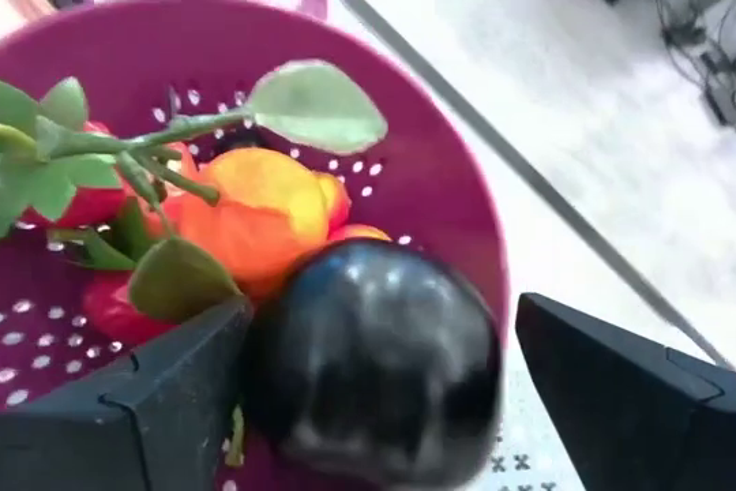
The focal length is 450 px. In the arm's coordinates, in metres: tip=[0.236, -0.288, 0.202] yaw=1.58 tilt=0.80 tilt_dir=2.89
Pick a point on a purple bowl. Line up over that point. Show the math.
Purple bowl: pixel (8, 345)
Where the gripper would land: (396, 318)
Gap right in the image: about -0.093 m
Gap up in the image: about -0.006 m
Image right, in the arm's axes = (cos(yaw), sin(yaw)) = (cos(1.58), sin(1.58)) = (-0.009, 1.000)
Image up, in the arm's axes = (-sin(yaw), cos(yaw)) = (-1.000, -0.009)
Move = gap right * image right + gap up * image up = -0.093 * (-0.009, 1.000) + (-0.006) * (-1.000, -0.009) = (0.007, -0.093) m
Goal = tip + move = (0.236, -0.288) + (0.007, -0.093) = (0.243, -0.381) m
Length of the move = sqrt(0.007^2 + (-0.093)^2) = 0.093 m
Lined up before moving (within 0.02 m)? 0.093 >= 0.02, so no
